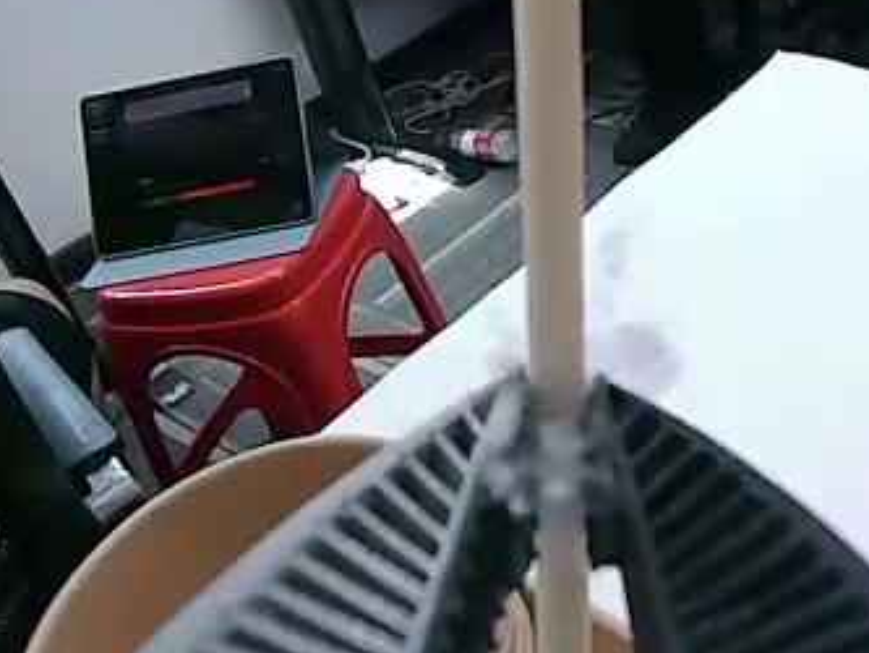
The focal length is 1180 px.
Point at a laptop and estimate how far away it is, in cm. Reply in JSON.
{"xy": [199, 160], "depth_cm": 119.7}
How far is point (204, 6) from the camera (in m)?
2.079
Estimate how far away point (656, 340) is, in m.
0.457
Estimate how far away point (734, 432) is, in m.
0.418
